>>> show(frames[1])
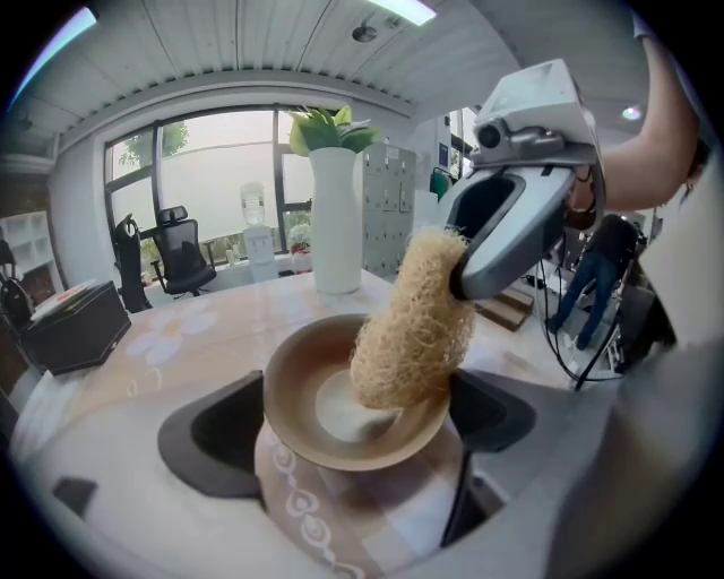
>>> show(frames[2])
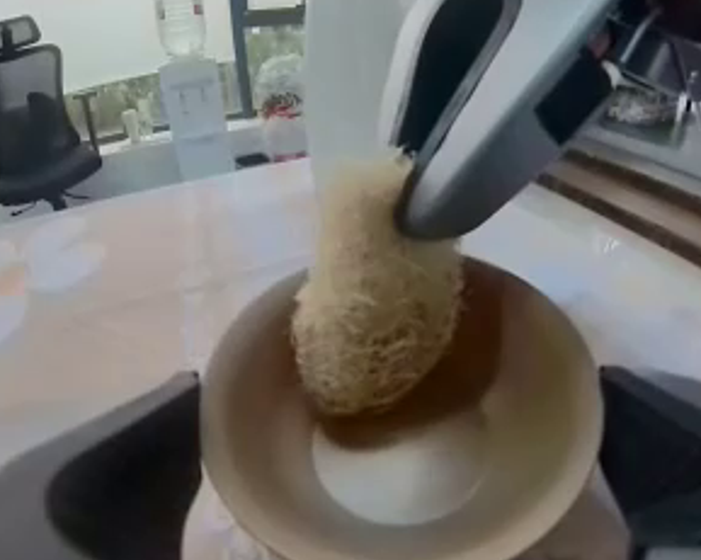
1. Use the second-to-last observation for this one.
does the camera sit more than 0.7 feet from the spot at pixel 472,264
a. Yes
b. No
b
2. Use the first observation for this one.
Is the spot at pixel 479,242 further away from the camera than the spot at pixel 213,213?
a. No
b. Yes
a
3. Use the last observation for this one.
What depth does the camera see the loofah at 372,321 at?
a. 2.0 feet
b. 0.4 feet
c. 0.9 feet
b
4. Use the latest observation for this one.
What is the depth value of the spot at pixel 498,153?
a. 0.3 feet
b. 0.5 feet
a
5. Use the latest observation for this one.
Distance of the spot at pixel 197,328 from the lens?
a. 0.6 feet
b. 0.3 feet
a
